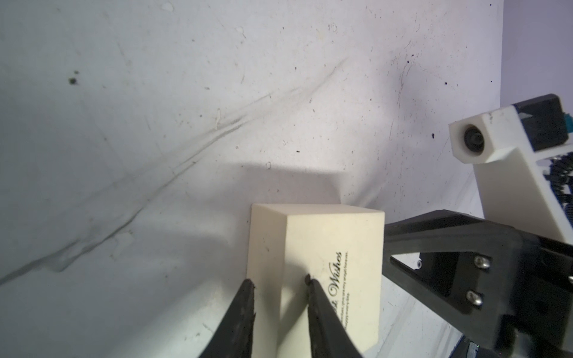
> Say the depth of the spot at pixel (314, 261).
99 millimetres
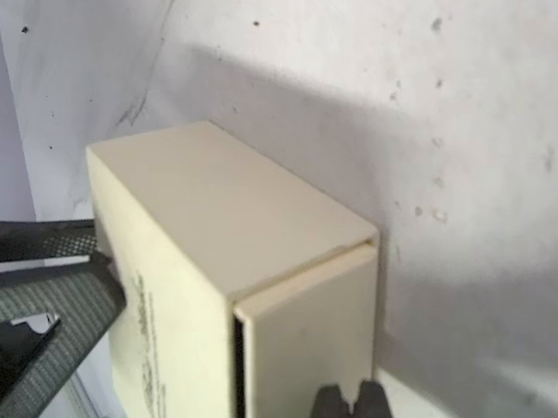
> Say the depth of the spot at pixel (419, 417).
113 millimetres
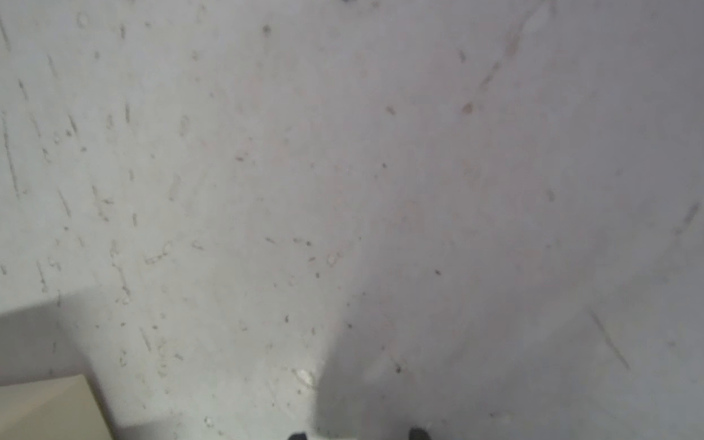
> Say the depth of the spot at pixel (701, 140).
68 millimetres
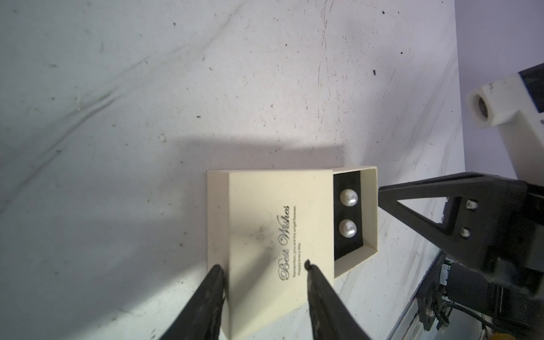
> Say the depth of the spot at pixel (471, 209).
162 millimetres
